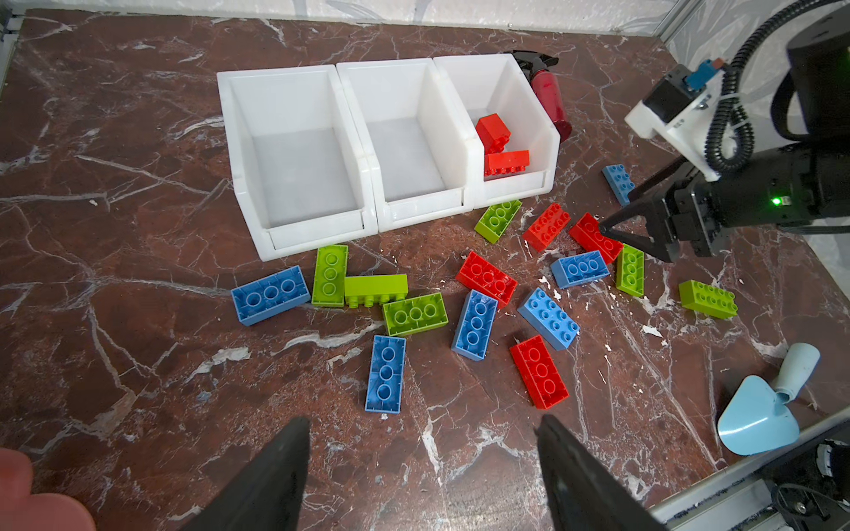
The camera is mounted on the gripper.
Query: If you stuck a marker halfway between the blue brick seen at (279, 292) and the blue lego seen at (541, 312), which side of the marker would the blue lego seen at (541, 312) be on, right or left?
Result: right
Query: In the camera image, which one lacks the other on its right side: the blue lego seen at (541, 312) or the blue brick seen at (279, 292)?
Result: the blue lego
Query: Would you agree or disagree that, from the camera's view, the red lego seen at (538, 371) is not on the gripper's left?
Result: agree
